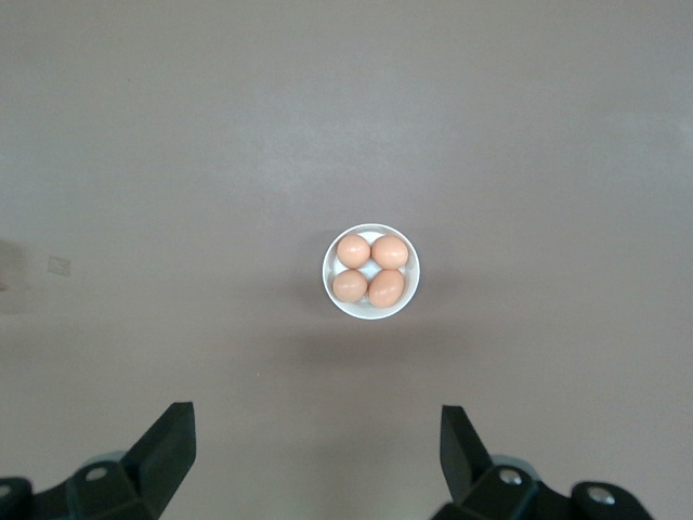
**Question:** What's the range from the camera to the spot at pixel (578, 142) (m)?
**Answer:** The estimated depth of the spot at pixel (578, 142) from the camera is 0.545 m.

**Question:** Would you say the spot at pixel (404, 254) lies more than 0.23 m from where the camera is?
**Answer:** Yes

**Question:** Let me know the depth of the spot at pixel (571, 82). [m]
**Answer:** The spot at pixel (571, 82) is at a depth of 0.535 m.

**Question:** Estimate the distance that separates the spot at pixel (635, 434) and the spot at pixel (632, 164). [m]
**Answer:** In the real scene, the spot at pixel (635, 434) and the spot at pixel (632, 164) are separated by 0.386 m, point to point.

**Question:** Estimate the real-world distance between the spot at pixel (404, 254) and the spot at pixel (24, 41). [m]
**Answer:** The vector from the spot at pixel (404, 254) to the spot at pixel (24, 41) has a length of 0.542 m.

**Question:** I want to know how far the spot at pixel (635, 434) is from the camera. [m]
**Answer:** The scene depth at the spot at pixel (635, 434) is 0.602 m.

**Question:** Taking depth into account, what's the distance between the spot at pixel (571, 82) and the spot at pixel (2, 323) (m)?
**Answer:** The spot at pixel (571, 82) and the spot at pixel (2, 323) are 0.823 m apart.

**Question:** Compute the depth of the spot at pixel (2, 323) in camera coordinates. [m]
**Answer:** The spot at pixel (2, 323) has a depth from the camera of 0.568 m.

